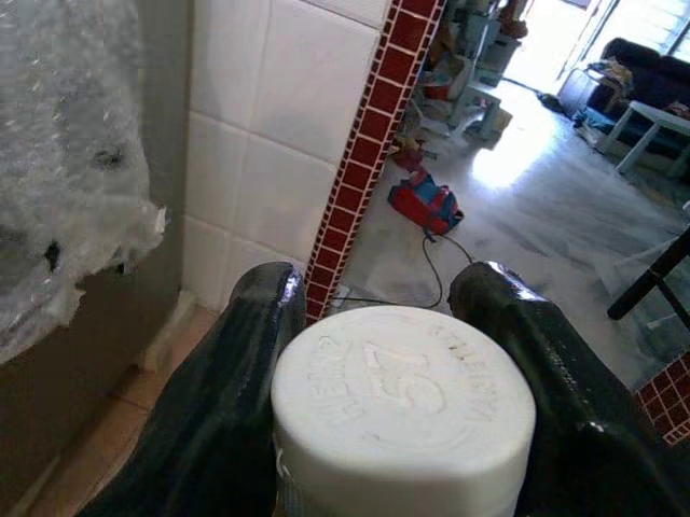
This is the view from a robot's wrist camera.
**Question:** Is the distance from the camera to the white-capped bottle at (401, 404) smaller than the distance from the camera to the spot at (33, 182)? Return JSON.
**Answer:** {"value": true}

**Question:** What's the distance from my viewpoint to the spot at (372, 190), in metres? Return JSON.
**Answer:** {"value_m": 0.766}

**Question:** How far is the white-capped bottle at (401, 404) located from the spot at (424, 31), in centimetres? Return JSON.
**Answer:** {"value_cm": 65.6}

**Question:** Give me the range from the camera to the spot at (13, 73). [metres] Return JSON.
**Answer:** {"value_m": 0.263}

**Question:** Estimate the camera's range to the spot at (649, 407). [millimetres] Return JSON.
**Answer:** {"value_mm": 1043}

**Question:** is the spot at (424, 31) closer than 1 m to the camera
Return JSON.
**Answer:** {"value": true}

